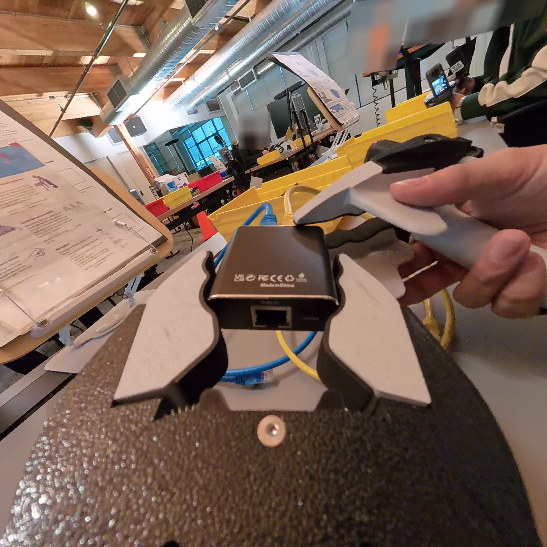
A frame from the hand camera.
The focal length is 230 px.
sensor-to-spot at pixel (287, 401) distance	0.199 metres.
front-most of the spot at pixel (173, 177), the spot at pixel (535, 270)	The spot at pixel (535, 270).
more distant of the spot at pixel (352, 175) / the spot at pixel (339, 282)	The spot at pixel (352, 175).
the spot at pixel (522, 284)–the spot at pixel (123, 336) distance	0.180 metres.
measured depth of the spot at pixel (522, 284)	0.116 metres.
